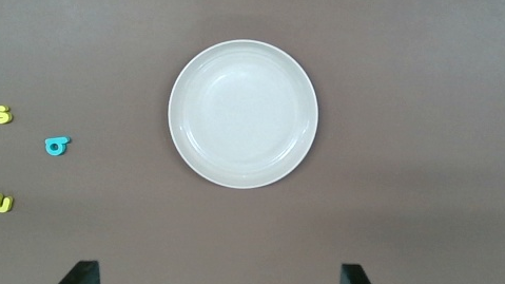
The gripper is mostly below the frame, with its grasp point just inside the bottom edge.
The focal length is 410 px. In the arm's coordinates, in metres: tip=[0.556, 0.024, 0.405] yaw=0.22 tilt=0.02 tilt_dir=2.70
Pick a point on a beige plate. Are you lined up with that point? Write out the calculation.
Beige plate: at (243, 114)
Where the gripper would land: (245, 137)
Offset right in the image ≈ -0.003 m
Offset up in the image ≈ 0.032 m
Image right, in the arm's axes = (cos(yaw), sin(yaw)) = (cos(0.22), sin(0.22)) = (0.976, 0.218)
Image up, in the arm's axes = (-sin(yaw), cos(yaw)) = (-0.218, 0.976)
Move = offset right × image right + offset up × image up = -0.003 × (0.976, 0.218) + 0.032 × (-0.218, 0.976) = (-0.010, 0.031) m
Goal = tip + move = (0.556, 0.024) + (-0.010, 0.031) = (0.546, 0.055) m
Length of the move = √((-0.010)² + 0.031²) = 0.033 m
Lined up (within 0.02 m)? 0.033 ≥ 0.02, so no
